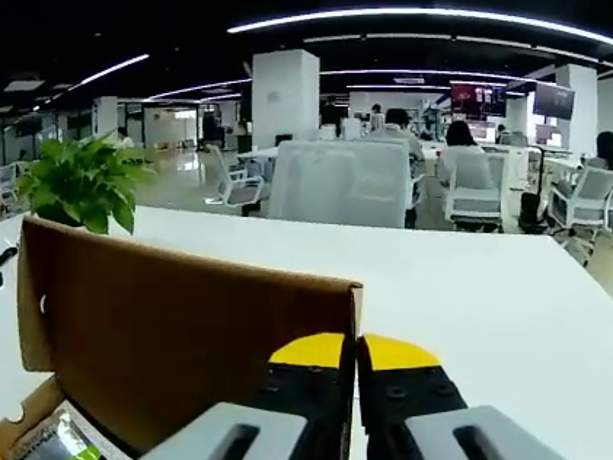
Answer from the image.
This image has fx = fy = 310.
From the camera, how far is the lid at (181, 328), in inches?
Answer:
5.8
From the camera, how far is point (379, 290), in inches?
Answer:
22.0
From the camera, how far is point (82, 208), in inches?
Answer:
20.5
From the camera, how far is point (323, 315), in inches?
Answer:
5.0
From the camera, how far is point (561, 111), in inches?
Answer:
85.2
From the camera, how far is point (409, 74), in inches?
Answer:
177.1
